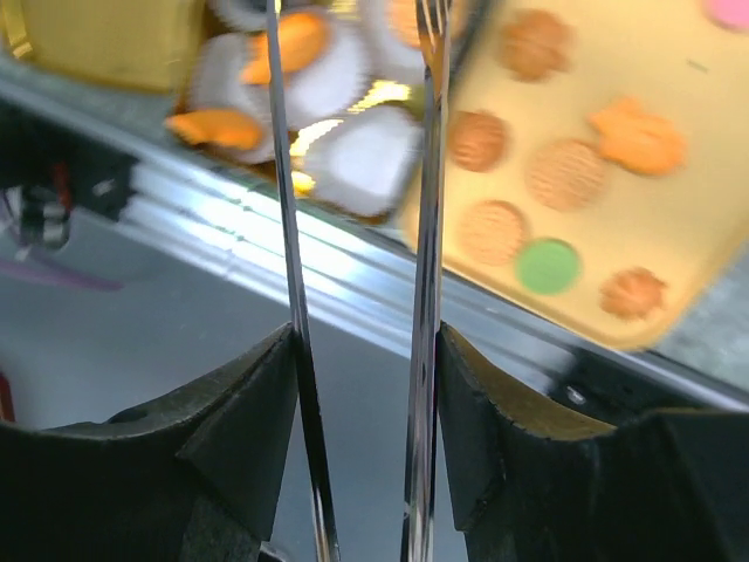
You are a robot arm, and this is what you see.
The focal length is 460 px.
> how wide the orange cookie at (493, 234) is in millimetres? Number only.
50
> What's the depth to the golden-brown cookie at (633, 293) in millimetres? Number only.
339
> In three-dimensional space, how far apart are the tray at (677, 225) and the golden-brown cookie at (633, 293) in millimetres? Number only.
56
> distance from camera to the orange cookie at (493, 234) in millimetres? Number only.
342
